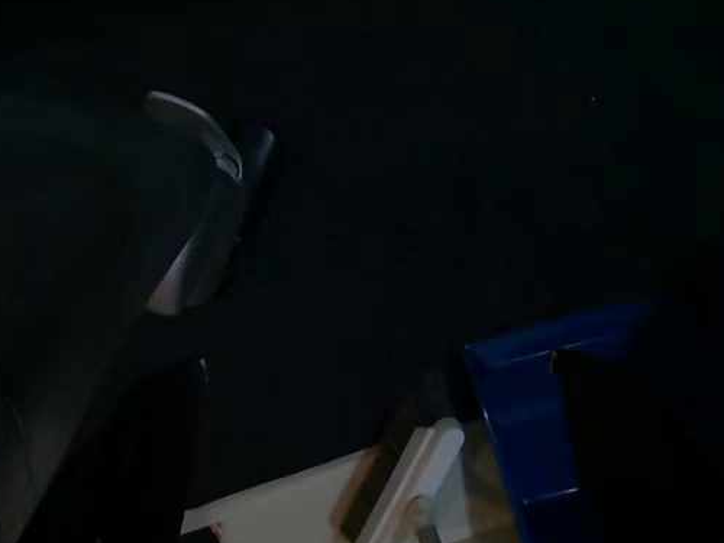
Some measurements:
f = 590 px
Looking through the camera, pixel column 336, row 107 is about 0.57 metres away.
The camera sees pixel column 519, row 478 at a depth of 0.62 metres.
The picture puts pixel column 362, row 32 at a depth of 0.56 metres.
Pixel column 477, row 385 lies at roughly 0.61 metres from the camera.
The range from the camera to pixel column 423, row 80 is 0.57 metres.
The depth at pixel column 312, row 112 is 0.57 metres.
